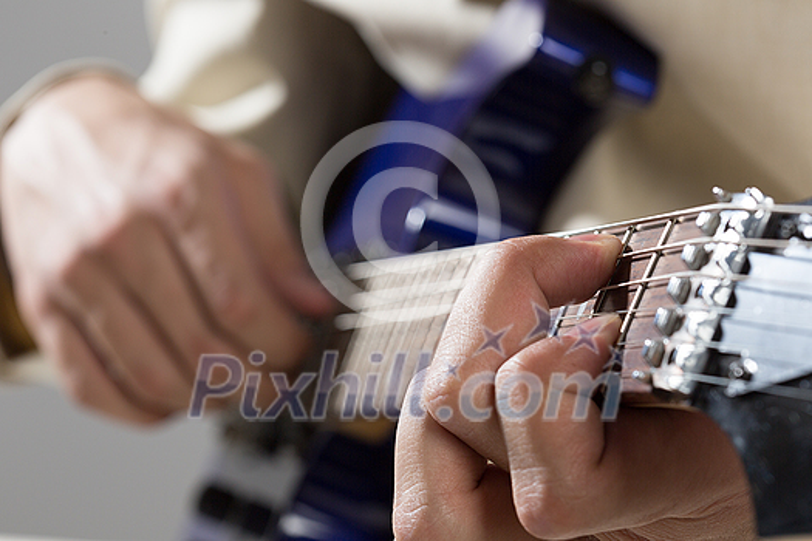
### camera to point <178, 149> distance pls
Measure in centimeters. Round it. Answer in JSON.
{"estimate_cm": 77}

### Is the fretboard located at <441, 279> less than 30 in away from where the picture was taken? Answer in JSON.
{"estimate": true}

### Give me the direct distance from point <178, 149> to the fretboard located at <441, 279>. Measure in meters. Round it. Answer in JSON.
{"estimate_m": 0.30}

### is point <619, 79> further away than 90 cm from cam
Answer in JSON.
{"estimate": false}

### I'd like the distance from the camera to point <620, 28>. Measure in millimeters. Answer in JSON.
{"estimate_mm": 595}

